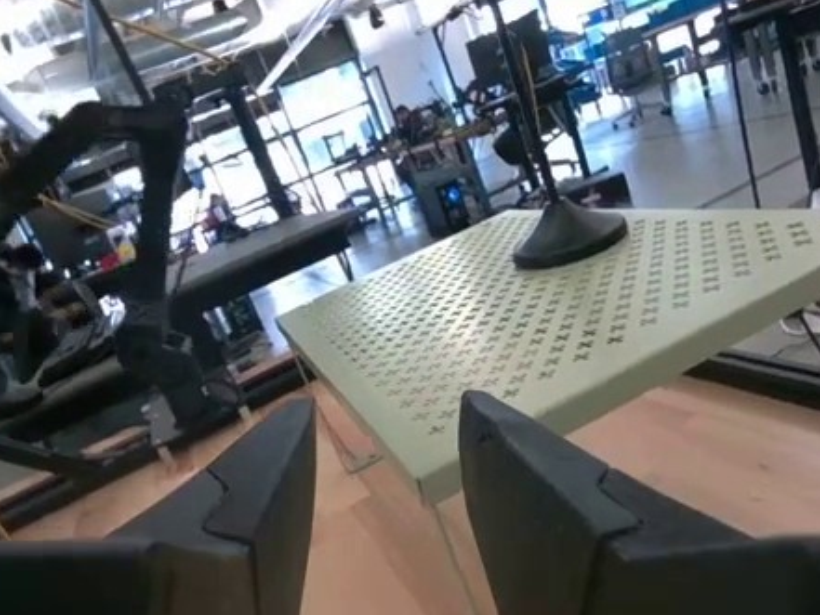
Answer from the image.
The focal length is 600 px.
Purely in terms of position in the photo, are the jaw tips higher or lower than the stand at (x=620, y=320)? lower
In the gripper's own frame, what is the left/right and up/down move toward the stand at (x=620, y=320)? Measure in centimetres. right by 11.1 centimeters; down by 3.7 centimeters
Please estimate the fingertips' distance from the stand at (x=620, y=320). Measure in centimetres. around 18.4 centimeters
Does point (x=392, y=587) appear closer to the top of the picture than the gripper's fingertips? no
